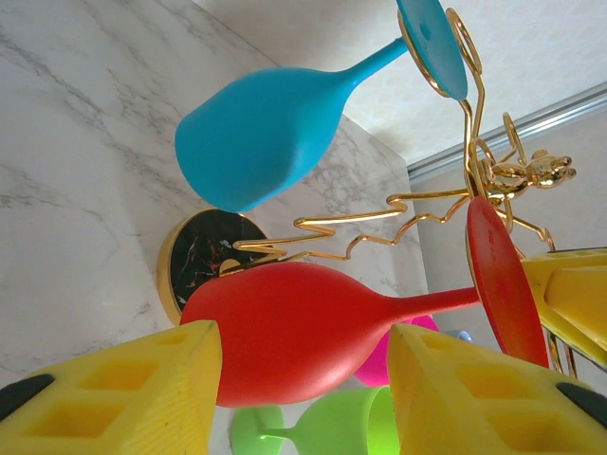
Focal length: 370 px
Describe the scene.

Brightly coloured plastic goblets hang upside down from a gold wire rack with a round black-and-gold base, and a green one lies nearby. The rack stands on a white marble-patterned surface. Yellow gripper fingers reach in from the bottom of the view, on either side of a red goblet.

Given the gripper's current pointing direction, how far ahead of the fingertips is the point seen at column 303, row 322?

6.5 cm in the pointing direction.

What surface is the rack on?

It stands on a white surface with grey marble-like veins.

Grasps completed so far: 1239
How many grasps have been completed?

1239 grasps

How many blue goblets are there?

There is one blue goblet.

